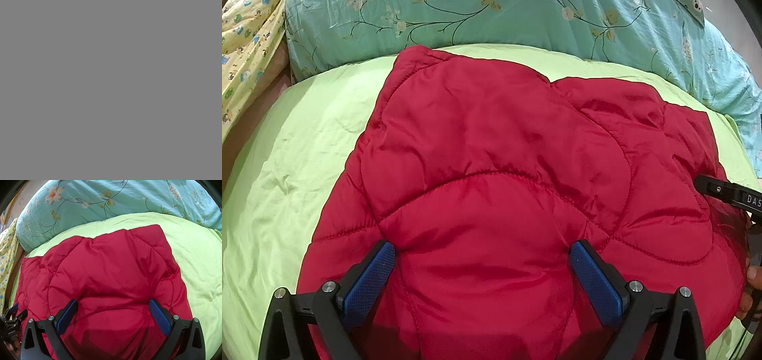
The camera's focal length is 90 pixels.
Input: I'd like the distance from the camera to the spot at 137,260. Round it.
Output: Roughly 4 in.
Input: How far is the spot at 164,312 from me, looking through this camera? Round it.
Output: Roughly 3 in.
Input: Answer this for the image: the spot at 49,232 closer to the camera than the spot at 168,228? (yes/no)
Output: No.
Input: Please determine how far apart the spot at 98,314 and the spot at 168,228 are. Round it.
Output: Roughly 13 in.
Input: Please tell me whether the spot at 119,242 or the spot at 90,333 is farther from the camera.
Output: The spot at 119,242.
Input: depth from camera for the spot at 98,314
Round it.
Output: Roughly 4 in.
